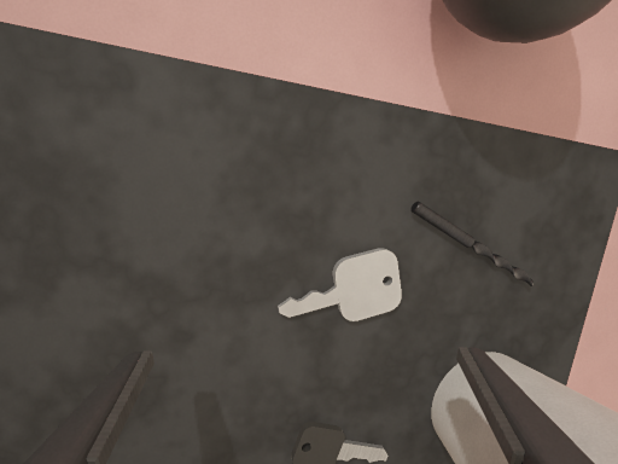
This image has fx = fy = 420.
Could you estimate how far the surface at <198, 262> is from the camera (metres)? 0.140 m
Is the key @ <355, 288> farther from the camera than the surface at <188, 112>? yes
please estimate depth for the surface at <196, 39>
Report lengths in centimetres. 12.7 cm
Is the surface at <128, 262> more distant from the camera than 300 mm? no
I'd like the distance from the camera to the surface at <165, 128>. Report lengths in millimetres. 129 mm
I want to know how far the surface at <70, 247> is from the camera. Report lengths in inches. 5.1 in
